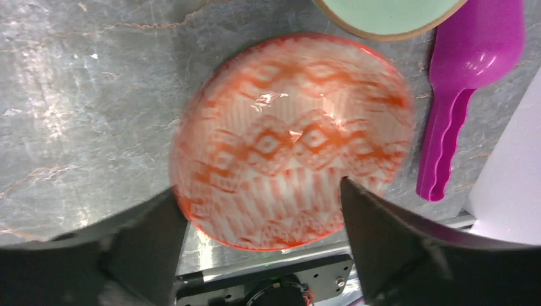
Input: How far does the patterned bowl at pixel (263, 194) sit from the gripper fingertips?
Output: 0.010 meters.
